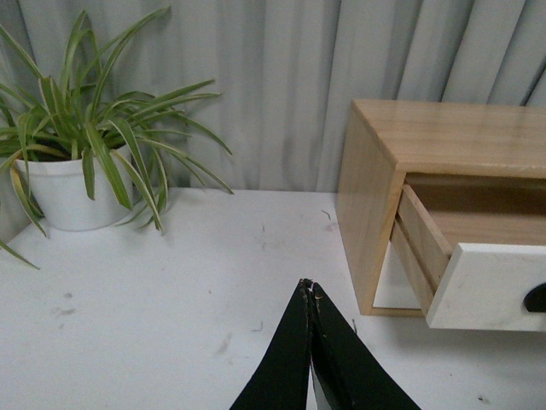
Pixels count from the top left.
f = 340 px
**Question:** The potted spider plant at pixel [72, 184] nearer to the lens than the drawer at pixel [485, 285]? (Y/N)
**Answer:** N

**Question:** How far off is point [496, 52] from whoever took this picture in centimetres?
**Answer:** 53 cm

**Question:** Would you say point [316, 219] sits under 40 cm away from the camera? (Y/N)
**Answer:** N

**Question:** how far between the drawer at pixel [485, 285] and point [134, 239]
Report lengths in centimetres.
**Answer:** 49 cm

**Question:** Is point [35, 14] further back in the scene than point [390, 210]? (Y/N)
**Answer:** Y

**Question:** What is the direct line distance between the potted spider plant at pixel [72, 184] and point [316, 219] in centimetres?
**Answer:** 40 cm

**Question:** I'd like the distance from the camera to point [134, 239]. Report lengths in centimetres.
**Answer:** 55 cm

